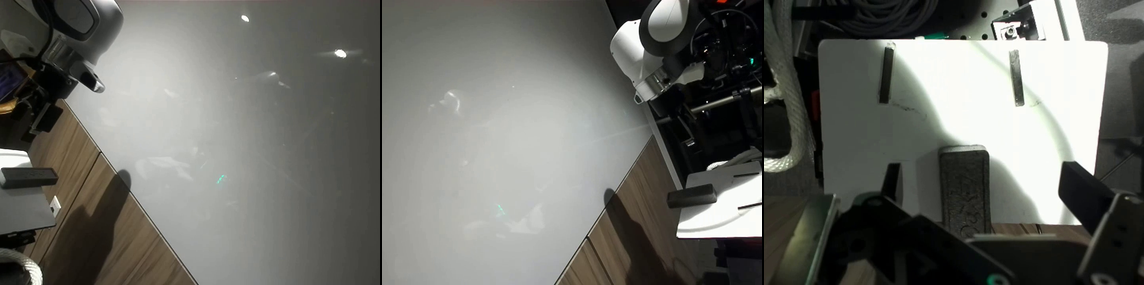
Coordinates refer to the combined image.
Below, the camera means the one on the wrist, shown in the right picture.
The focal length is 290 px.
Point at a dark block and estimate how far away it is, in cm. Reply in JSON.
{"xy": [964, 191], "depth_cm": 30.0}
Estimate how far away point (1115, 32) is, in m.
0.336
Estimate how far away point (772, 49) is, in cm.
29.5
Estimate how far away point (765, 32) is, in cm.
29.2
